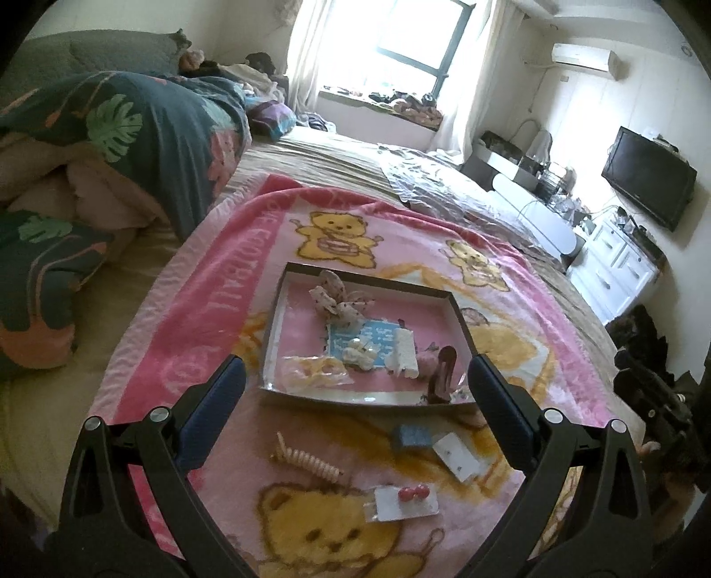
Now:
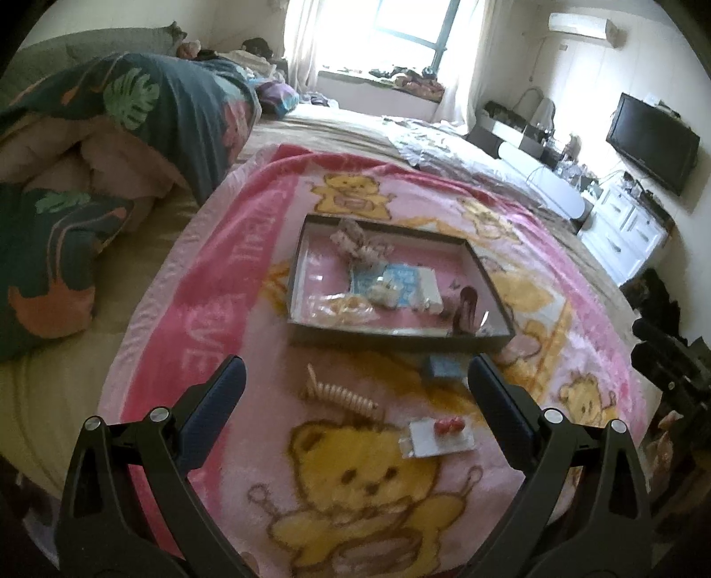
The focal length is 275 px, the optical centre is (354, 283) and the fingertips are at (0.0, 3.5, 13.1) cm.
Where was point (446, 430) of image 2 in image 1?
[410, 498]
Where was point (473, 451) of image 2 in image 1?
[436, 516]
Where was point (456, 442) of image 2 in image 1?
[420, 507]
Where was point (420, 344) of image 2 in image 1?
[392, 411]
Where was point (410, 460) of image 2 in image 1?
[373, 523]
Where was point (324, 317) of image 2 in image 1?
[297, 380]
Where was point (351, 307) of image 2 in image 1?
[324, 371]
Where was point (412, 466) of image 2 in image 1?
[374, 529]
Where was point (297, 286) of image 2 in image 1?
[271, 344]
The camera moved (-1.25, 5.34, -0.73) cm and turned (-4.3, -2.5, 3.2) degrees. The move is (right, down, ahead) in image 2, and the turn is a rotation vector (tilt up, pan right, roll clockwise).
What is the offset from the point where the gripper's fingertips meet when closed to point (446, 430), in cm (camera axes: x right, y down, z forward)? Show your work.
In image 1: (410, 498)
Lens distortion: too large to triangulate
Estimated depth ~ 23.1 cm
Right of the camera ~ 9.1 cm
Down from the camera ~ 14.5 cm
Offset = (right, down, depth) - fingertips = (9.1, 14.5, 23.1) - (0.0, 3.5, 13.1) = (9.1, 11.0, 10.0) cm
Between the fingers? no
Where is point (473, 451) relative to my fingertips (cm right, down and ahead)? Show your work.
In image 1: (436, 516)
Lens distortion: too large to triangulate
Estimated depth ~ 22.8 cm
Right of the camera ~ 12.4 cm
Down from the camera ~ 17.6 cm
Offset = (right, down, depth) - fingertips = (12.4, 17.6, 22.8) - (0.0, 3.5, 13.1) = (12.4, 14.1, 9.7) cm
Between the fingers? no
